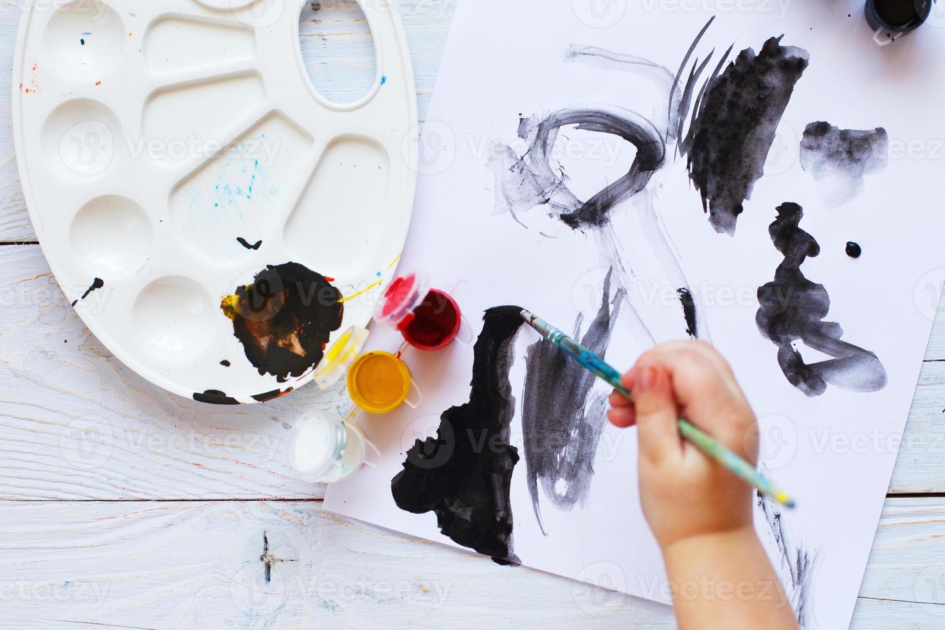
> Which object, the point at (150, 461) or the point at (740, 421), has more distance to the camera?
the point at (150, 461)
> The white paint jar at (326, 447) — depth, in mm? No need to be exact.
371 millimetres
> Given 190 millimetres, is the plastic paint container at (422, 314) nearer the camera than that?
no
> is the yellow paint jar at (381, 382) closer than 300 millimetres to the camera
no
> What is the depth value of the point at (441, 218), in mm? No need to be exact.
389 millimetres
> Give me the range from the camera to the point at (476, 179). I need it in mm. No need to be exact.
388 millimetres
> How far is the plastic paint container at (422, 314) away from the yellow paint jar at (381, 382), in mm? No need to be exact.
34 millimetres
